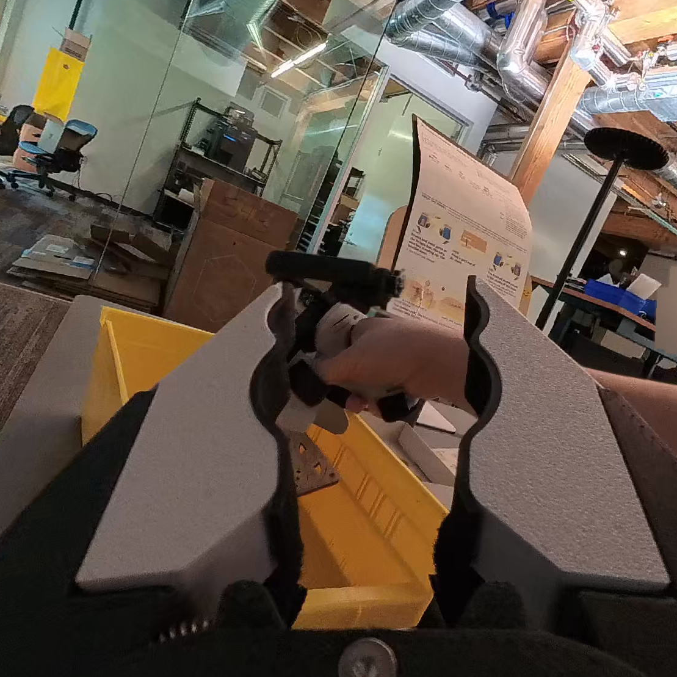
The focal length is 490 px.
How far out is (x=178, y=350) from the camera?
495mm

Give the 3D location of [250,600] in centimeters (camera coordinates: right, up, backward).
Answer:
(-1.0, -3.2, -6.1)

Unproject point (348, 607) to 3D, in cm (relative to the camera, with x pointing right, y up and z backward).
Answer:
(0.8, -15.8, -29.3)

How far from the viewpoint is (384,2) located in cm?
303.2

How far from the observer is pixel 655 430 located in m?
0.26

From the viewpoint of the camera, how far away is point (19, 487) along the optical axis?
1.185 feet

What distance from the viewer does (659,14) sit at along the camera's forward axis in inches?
106.45

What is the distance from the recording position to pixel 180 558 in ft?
0.22

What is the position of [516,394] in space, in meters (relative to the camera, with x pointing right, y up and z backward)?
(0.034, -0.010, -0.088)

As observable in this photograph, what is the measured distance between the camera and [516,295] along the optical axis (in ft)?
2.97

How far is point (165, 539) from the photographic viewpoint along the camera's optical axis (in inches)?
2.75

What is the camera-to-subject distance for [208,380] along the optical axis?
3.86 inches
